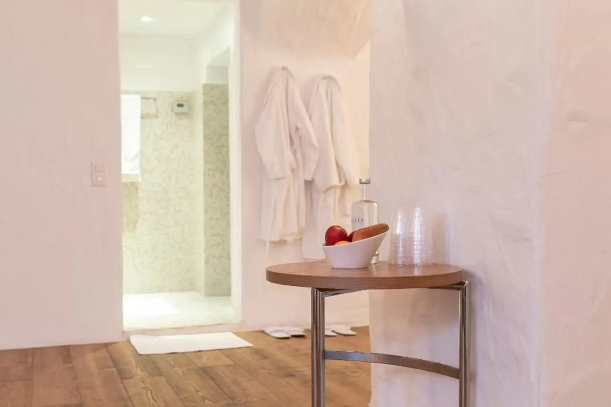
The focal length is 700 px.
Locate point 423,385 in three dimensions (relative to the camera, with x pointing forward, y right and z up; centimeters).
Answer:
(219, 36, -56)

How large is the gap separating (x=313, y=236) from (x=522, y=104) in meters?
2.53

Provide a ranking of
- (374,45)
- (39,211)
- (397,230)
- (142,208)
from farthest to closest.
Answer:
(142,208)
(39,211)
(374,45)
(397,230)

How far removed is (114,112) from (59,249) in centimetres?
81

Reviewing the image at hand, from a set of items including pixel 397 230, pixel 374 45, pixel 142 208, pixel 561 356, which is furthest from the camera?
pixel 142 208

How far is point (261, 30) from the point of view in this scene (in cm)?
412

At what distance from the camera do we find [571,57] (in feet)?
5.49

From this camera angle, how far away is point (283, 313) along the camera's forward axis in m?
4.19

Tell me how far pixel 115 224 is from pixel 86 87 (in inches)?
29.8

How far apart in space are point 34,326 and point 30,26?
1.59 metres

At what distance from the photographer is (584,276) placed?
1.69 meters

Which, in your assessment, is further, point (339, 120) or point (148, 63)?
point (148, 63)

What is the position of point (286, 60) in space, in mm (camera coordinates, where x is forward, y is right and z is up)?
(4215, -118, 844)

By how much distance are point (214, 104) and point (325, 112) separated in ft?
5.58

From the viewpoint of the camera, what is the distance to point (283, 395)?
8.96 ft

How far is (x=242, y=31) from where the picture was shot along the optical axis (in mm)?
4131

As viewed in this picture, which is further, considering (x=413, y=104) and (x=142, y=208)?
(x=142, y=208)

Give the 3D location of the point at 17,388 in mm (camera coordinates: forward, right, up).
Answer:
(2776, -1184, -761)

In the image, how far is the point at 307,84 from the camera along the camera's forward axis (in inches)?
167

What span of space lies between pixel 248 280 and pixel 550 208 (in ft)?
8.75

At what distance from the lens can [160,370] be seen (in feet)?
10.3

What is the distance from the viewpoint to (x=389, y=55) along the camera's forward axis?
7.93ft

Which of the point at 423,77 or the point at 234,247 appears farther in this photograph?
the point at 234,247
